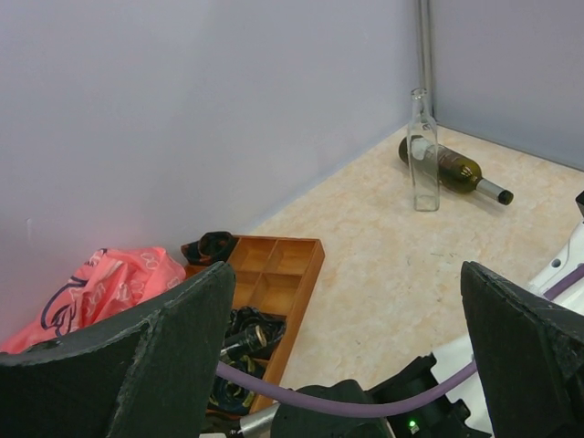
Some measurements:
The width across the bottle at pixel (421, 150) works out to 0.064 metres.
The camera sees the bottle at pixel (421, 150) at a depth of 0.751 metres.
